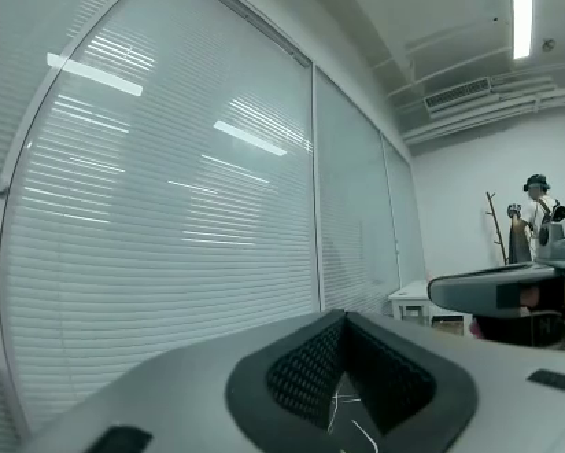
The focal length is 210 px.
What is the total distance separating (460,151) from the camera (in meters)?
2.188

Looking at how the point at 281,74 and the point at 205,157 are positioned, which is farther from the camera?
the point at 281,74

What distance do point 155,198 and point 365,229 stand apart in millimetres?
1177

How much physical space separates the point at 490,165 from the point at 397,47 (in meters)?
2.081

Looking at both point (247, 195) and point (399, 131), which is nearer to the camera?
point (247, 195)

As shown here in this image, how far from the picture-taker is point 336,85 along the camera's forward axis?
1347 millimetres

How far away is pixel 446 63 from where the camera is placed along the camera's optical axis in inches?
63.59

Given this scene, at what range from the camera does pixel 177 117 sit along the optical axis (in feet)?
2.098

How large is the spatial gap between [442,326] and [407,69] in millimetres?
3526

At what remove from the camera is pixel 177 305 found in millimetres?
583

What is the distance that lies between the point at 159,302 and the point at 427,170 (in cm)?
331.7

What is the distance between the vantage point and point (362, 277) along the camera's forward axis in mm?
1197

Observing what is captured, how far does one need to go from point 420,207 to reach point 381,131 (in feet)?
4.522

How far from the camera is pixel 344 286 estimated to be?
1066 millimetres

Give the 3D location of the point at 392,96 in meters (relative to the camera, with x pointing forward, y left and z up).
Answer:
(2.369, -1.496, 1.911)

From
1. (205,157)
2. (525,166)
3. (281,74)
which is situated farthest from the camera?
(525,166)

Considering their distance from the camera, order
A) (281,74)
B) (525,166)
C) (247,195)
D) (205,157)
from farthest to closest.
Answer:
(525,166), (281,74), (247,195), (205,157)

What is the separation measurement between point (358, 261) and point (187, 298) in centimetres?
94.5

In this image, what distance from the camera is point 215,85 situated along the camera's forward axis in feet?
2.419

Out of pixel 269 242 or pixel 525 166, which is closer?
pixel 269 242

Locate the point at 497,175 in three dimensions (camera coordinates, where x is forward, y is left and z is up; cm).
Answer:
(178.8, -287.2, 70.1)

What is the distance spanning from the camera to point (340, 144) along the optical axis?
1276mm

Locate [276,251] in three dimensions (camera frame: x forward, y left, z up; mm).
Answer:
(844, 26, -101)
